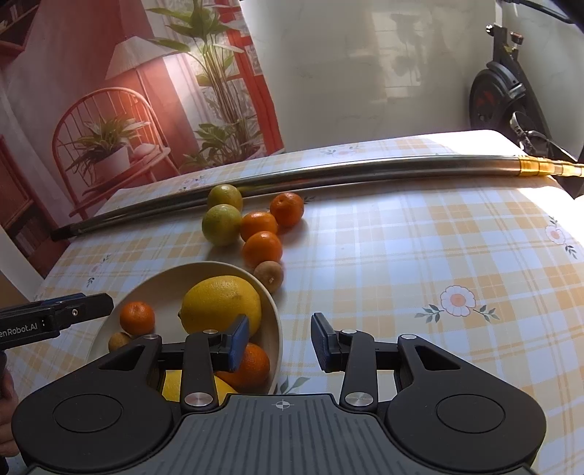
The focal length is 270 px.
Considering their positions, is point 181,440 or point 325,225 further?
point 325,225

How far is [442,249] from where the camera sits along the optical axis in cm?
22.5

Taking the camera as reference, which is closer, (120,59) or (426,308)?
(426,308)

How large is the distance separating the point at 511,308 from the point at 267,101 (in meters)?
1.179

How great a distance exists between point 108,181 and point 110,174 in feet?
0.097

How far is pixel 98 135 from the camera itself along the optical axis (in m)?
0.740

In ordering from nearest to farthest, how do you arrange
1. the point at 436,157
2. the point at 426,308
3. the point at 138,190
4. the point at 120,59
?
1. the point at 426,308
2. the point at 436,157
3. the point at 138,190
4. the point at 120,59

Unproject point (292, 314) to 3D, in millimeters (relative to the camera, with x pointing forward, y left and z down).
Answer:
(226, -10, 49)

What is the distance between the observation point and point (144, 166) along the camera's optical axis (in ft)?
2.955

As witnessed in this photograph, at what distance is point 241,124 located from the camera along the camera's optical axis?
41.43 inches

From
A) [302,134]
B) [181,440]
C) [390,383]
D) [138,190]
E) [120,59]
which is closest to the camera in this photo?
[181,440]

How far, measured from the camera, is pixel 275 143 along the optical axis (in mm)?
1189

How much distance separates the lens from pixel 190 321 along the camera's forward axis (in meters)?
0.191

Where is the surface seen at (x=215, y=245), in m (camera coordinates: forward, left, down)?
(0.325, 0.079, -0.013)

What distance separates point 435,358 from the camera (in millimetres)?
73

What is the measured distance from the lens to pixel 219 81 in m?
0.908

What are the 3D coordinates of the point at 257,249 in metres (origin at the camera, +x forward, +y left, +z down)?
(0.256, 0.022, -0.007)

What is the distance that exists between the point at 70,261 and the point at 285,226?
44.1cm

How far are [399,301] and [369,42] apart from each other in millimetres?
1326

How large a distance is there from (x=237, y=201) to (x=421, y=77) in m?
1.306

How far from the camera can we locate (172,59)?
755 mm

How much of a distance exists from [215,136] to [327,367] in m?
1.103

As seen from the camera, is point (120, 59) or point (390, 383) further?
point (120, 59)
